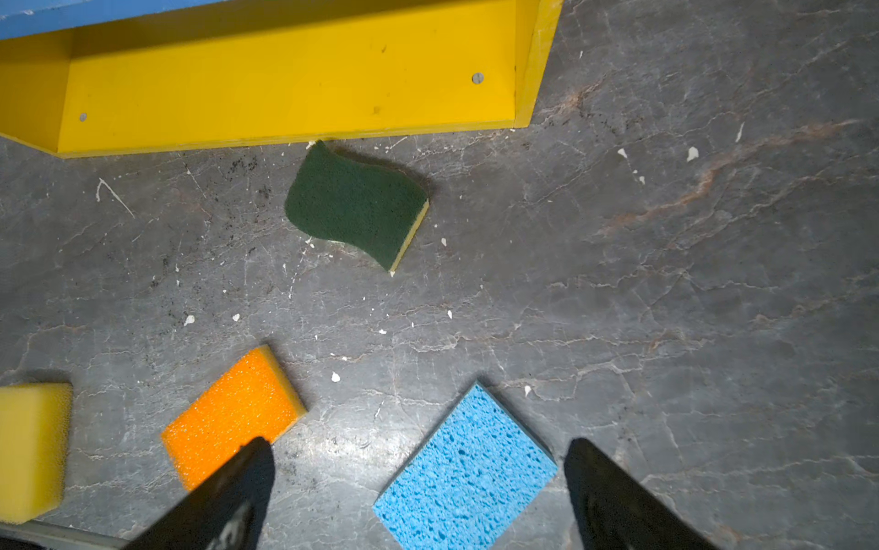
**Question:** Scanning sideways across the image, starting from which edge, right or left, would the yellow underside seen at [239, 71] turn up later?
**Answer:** right

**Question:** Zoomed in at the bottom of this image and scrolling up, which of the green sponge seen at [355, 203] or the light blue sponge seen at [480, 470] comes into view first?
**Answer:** the light blue sponge

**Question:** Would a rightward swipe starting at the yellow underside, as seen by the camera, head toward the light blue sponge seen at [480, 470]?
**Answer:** yes

